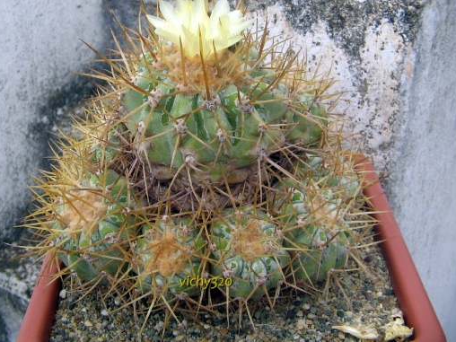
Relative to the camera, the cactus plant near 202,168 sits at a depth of 35 cm.
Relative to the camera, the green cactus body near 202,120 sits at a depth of 34 cm.
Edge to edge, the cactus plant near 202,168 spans 14 cm.
